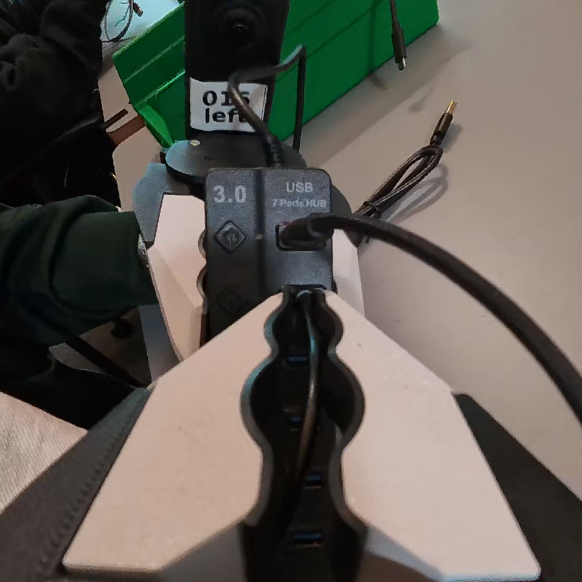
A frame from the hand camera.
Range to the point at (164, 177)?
9.7 inches
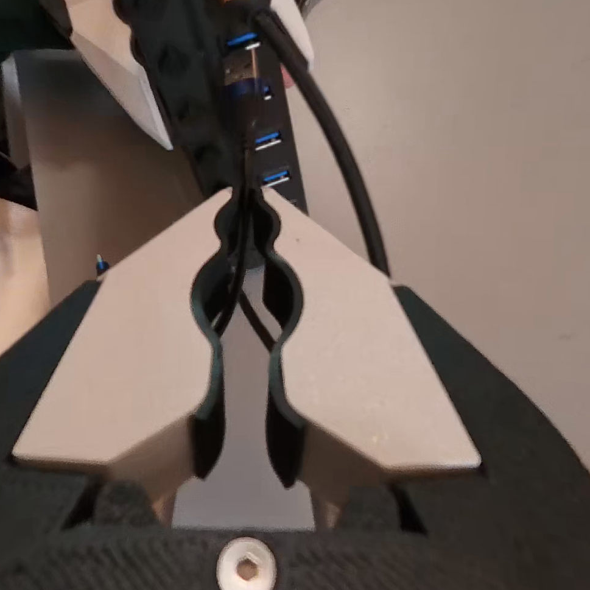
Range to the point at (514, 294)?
9.9 inches
